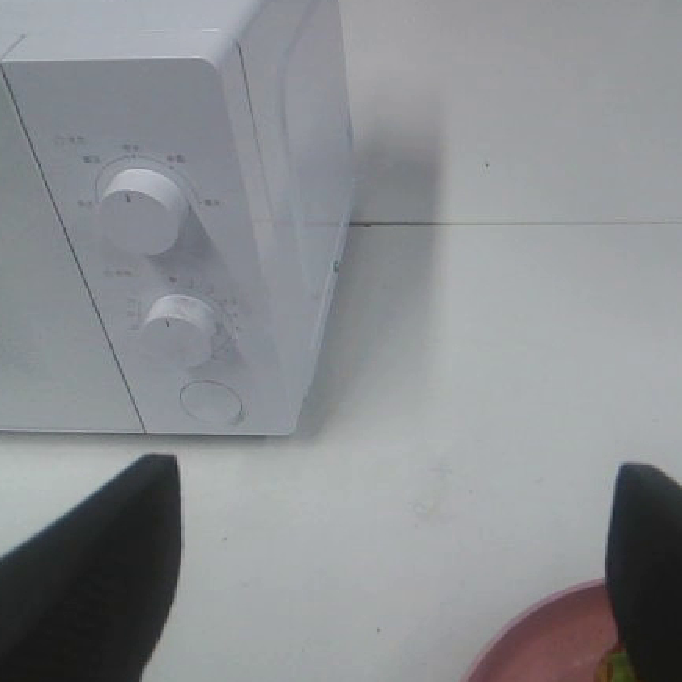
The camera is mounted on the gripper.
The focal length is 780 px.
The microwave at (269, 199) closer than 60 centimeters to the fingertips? Yes
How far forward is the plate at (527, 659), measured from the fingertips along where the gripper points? 179 millimeters
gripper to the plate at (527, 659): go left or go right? Right
